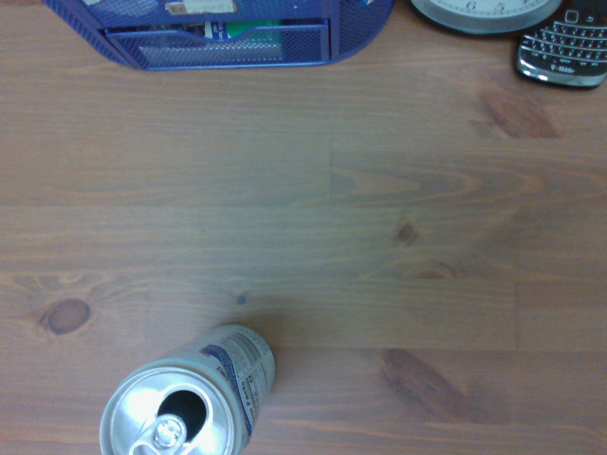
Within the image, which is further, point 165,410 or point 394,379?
point 394,379

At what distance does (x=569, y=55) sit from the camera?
366 millimetres

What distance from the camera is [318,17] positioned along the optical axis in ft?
1.06

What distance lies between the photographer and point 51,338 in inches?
15.11

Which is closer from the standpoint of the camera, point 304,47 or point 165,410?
point 165,410

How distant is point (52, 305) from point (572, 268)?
1.117 ft

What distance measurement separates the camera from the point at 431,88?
1.254ft

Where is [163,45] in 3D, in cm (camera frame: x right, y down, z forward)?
(-8.6, -10.8, 35.4)

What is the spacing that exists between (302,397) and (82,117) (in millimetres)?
238

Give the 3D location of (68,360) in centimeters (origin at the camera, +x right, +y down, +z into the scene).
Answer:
(-15.6, 9.2, 38.3)

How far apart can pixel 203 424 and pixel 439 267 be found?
0.20 meters

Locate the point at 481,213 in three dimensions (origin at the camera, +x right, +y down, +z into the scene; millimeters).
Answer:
(115, -5, 377)

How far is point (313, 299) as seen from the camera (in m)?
0.38

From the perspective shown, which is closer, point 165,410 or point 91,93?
point 165,410

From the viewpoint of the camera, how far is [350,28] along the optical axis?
13.65 inches

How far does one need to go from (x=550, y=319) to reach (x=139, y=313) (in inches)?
10.51

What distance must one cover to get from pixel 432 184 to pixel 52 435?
0.30m

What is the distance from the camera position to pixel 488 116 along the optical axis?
38.0cm

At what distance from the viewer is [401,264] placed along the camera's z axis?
14.86 inches

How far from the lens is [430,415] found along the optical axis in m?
0.37

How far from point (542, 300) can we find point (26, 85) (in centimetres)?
37.0
